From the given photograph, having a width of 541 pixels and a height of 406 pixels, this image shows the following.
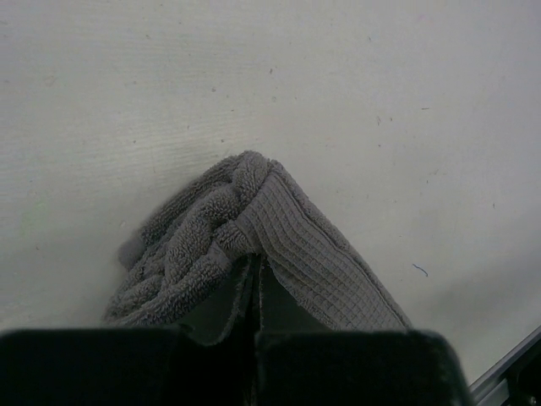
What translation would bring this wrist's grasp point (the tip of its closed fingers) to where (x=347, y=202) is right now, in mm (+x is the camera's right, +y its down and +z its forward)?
(62, -27, 100)

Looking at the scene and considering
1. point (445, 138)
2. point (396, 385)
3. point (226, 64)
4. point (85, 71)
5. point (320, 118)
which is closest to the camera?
point (396, 385)

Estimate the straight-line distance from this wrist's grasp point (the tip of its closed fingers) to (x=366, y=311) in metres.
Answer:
0.058

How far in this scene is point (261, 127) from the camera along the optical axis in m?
0.214

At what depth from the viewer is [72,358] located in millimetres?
32

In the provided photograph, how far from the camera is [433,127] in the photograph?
0.302 metres

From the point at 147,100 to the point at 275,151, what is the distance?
8.3 centimetres

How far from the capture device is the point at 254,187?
5.63 inches

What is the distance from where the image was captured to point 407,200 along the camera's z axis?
281 millimetres

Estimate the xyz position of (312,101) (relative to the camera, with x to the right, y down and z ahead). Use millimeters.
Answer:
(26, -74, 234)

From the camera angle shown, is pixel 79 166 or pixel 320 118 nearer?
pixel 79 166

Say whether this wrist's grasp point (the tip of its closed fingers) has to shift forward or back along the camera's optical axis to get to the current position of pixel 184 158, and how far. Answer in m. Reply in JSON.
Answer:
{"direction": "forward", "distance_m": 0.040}

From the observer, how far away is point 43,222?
0.507 feet

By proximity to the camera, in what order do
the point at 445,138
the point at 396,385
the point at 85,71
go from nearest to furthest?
the point at 396,385
the point at 85,71
the point at 445,138

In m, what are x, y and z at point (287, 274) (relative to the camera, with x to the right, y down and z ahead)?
(0.005, 0.031, 0.147)

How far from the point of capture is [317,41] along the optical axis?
0.238 meters

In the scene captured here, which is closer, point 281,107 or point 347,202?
point 281,107

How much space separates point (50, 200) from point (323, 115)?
176 mm

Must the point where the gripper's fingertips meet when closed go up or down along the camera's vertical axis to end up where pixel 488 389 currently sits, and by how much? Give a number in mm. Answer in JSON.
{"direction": "down", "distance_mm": 164}

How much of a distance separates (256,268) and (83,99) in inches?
4.92

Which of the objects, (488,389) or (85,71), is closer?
(85,71)

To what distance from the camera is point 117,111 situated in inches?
6.76

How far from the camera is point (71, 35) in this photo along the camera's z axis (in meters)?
0.162

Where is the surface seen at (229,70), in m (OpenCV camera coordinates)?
(-0.029, -0.084, 0.204)

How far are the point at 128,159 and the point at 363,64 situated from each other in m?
0.191

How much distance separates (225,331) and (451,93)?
0.337 meters

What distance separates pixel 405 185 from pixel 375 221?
4.7cm
